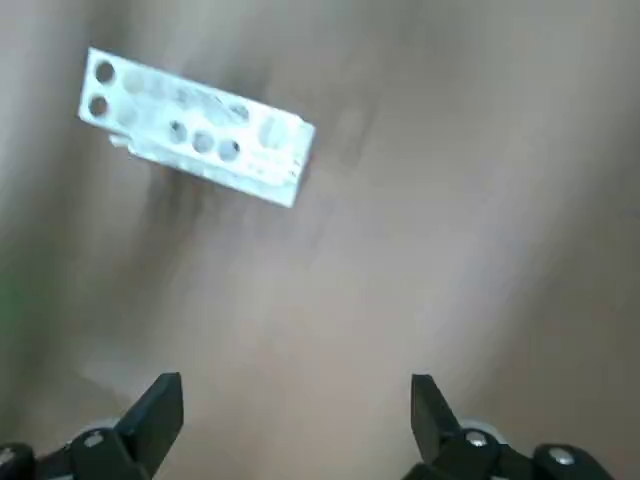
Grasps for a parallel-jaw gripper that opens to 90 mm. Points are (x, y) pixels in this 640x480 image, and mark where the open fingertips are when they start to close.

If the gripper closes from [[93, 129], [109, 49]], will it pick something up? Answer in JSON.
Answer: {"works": false, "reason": "off_balance"}

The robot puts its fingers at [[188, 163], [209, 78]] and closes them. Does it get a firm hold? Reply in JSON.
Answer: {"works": true}

